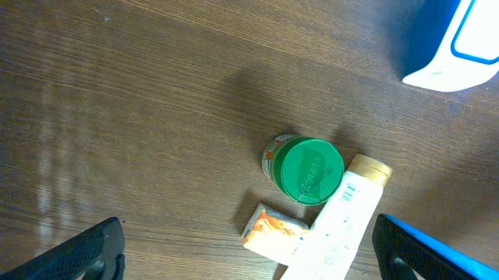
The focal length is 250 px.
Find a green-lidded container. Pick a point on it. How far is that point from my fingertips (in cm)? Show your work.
Where the fingertips would meet: pixel (247, 229), depth: about 9.5 cm
Green-lidded container: pixel (302, 160), depth: about 24.2 cm
Forward = object depth - fingertip depth = 24.2 - 9.5 = 14.7 cm
Right of the fingertips: about 5.0 cm
Down from the fingertips: about -1.4 cm
Distance = sqrt(forward^2 + right^2 + down^2) = sqrt(14.7^2 + 5.0^2 + (-1.4)^2) = 15.6 cm
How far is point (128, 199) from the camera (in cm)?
29.6
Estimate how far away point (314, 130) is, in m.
0.331
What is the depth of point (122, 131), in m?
0.290
